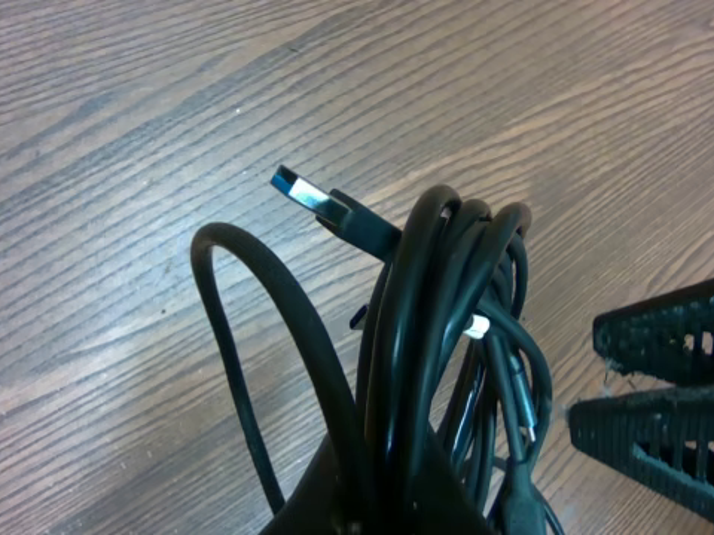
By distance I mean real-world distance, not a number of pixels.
**Question:** Quick check: how far is pixel column 289, row 76 from pixel column 51, row 140? Answer in a sentence.
**Answer:** A straight line from pixel column 289, row 76 to pixel column 51, row 140 would be 13.9 centimeters long.

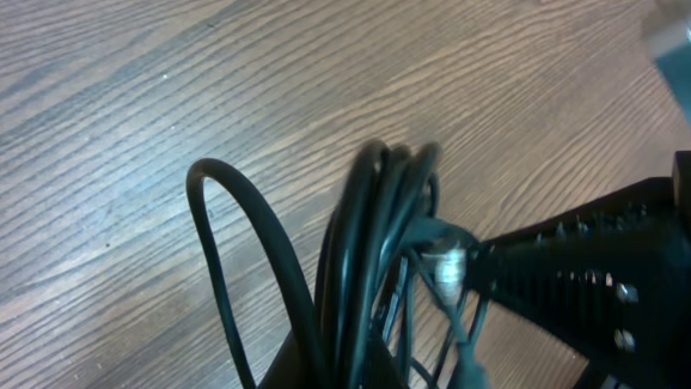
**Question:** Quick check: how far is pixel column 491, row 149 from pixel column 678, row 285? Answer in a sentence.
**Answer:** A straight line from pixel column 491, row 149 to pixel column 678, row 285 would be 30.5 centimeters long.

